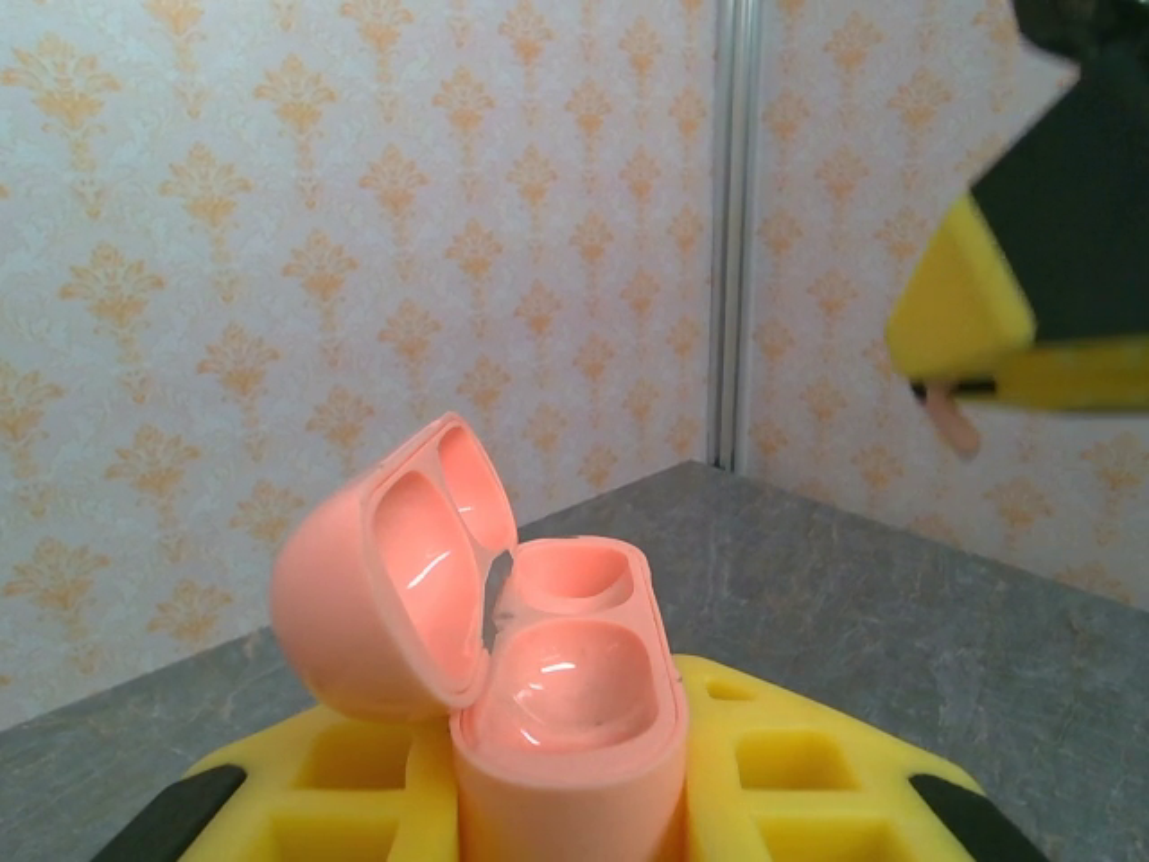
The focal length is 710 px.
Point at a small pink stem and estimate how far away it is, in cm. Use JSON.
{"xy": [959, 424], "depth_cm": 16.8}
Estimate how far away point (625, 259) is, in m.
0.76
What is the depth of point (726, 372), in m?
0.88
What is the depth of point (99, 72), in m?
0.43
